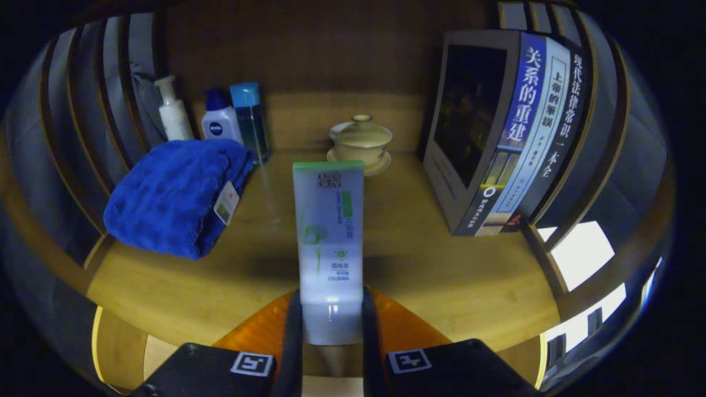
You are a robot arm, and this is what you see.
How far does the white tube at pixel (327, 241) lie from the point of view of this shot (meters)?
roughly 0.118 m
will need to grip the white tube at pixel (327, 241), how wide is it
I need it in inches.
roughly 1.3 in
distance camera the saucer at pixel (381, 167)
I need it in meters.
roughly 0.315 m
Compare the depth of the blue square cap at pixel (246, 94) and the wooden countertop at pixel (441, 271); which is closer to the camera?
the wooden countertop
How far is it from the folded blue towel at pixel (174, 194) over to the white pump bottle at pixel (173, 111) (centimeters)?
roughly 20.1 cm
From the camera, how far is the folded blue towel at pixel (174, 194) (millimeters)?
roughly 213 mm
